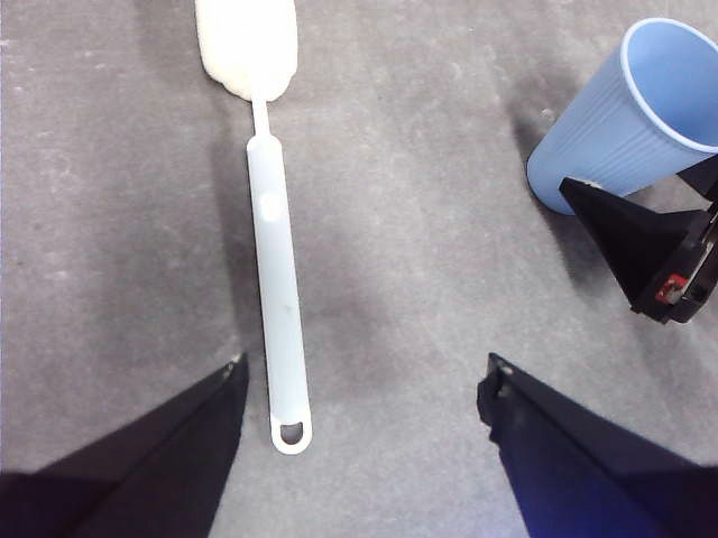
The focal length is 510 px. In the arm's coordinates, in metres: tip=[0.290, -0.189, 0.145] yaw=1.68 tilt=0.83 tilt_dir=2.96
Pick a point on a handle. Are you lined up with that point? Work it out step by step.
Handle: at (290, 414)
Where the gripper would land if lowered vertically: (286, 435)
Error right in the picture ≈ -0.001 m
Error up in the picture ≈ 0.009 m
Picture right, in the arm's axes = (cos(yaw), sin(yaw)) = (cos(1.68), sin(1.68)) = (-0.109, 0.994)
Picture up, in the arm's axes = (-sin(yaw), cos(yaw)) = (-0.994, -0.109)
Move = error right × picture right + error up × picture up = -0.001 × (-0.109, 0.994) + 0.009 × (-0.994, -0.109) = (-0.009, -0.002) m
Goal = tip + move = (0.290, -0.189) + (-0.009, -0.002) = (0.281, -0.191) m
Distance to move = √((-0.009)² + (-0.002)²) = 0.009 m
Lined up (within 0.02 m)? 0.009 < 0.02, so yes
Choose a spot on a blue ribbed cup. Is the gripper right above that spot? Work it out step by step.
Blue ribbed cup: at (640, 123)
Where the gripper would land if lowered vertically: (286, 435)
Error right in the picture ≈ 0.161 m
Error up in the picture ≈ 0.150 m
Picture right, in the arm's axes = (cos(yaw), sin(yaw)) = (cos(1.68), sin(1.68)) = (-0.109, 0.994)
Picture up, in the arm's axes = (-sin(yaw), cos(yaw)) = (-0.994, -0.109)
Move = error right × picture right + error up × picture up = 0.161 × (-0.109, 0.994) + 0.150 × (-0.994, -0.109) = (-0.167, 0.144) m
Goal = tip + move = (0.290, -0.189) + (-0.167, 0.144) = (0.123, -0.045) m
Distance to move = √((-0.167)² + 0.144²) = 0.221 m
Lined up (within 0.02 m)? 0.221 ≥ 0.02, so no
